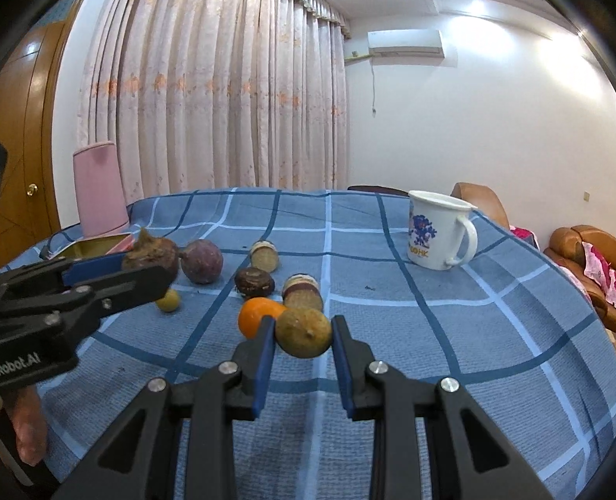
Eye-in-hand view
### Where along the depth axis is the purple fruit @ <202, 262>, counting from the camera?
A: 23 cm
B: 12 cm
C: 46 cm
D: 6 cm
A

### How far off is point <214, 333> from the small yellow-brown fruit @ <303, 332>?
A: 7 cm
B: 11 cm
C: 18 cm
B

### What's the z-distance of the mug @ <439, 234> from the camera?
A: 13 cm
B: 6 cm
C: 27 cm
C

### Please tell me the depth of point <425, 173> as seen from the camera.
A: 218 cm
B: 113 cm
A

